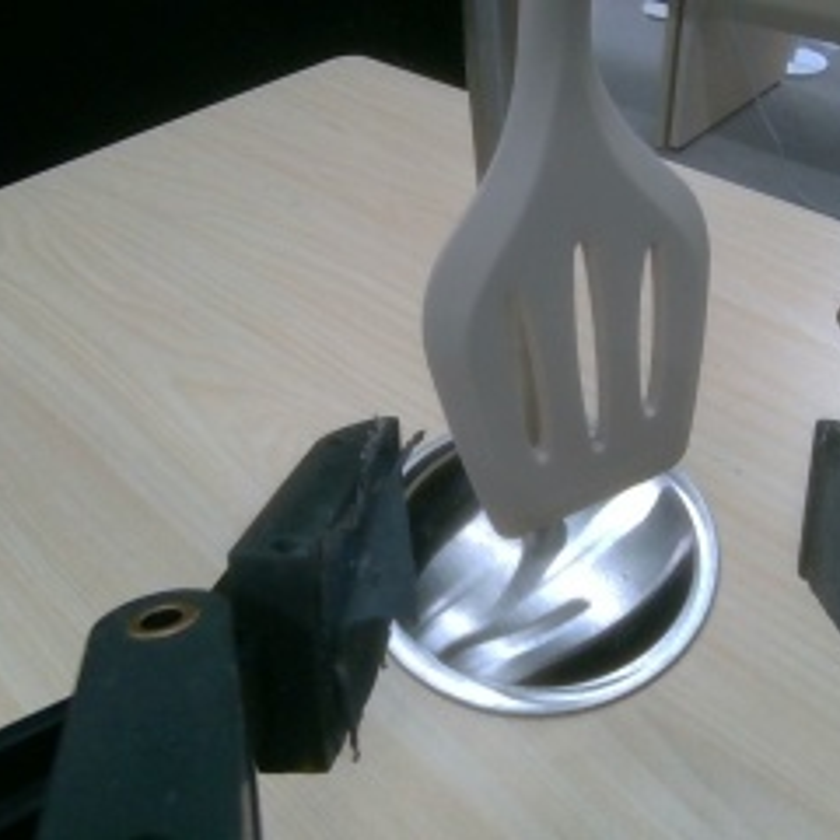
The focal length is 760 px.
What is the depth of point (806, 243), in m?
0.47
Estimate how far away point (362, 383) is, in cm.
38.6
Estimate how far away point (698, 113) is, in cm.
193.9
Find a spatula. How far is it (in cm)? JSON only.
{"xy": [582, 204], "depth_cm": 17.9}
